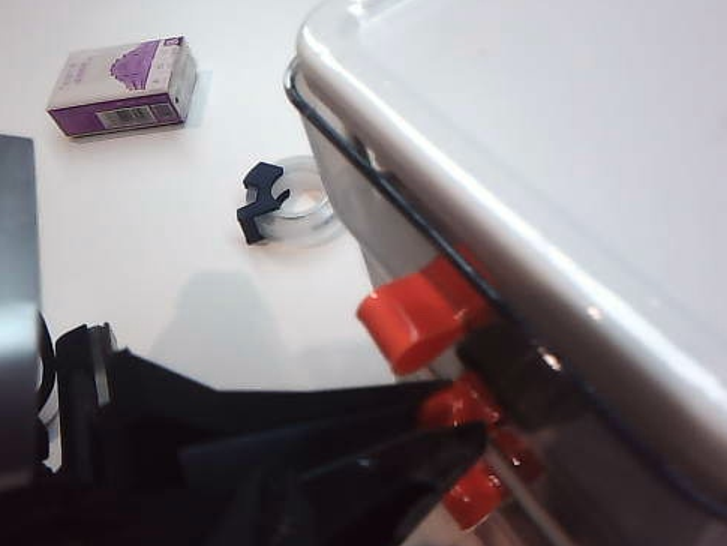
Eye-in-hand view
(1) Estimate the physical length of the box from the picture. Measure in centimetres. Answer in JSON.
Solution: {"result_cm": 8.3}
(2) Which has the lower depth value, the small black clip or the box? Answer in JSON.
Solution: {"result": "small black clip"}
